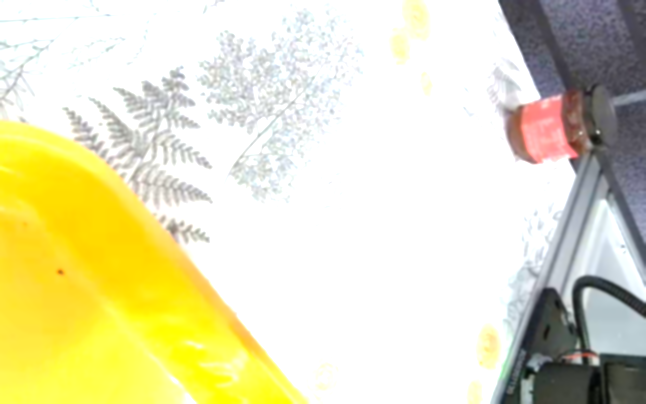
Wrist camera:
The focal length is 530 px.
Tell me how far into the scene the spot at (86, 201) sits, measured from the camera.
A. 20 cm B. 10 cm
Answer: A. 20 cm
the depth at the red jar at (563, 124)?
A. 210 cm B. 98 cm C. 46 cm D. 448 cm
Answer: C. 46 cm
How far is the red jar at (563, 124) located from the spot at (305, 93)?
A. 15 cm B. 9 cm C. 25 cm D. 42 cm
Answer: C. 25 cm
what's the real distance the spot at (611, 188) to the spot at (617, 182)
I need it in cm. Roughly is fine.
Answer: 1 cm
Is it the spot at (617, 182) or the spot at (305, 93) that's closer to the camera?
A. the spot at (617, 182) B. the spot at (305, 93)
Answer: B. the spot at (305, 93)
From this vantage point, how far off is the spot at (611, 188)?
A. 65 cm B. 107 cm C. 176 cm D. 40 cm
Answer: A. 65 cm
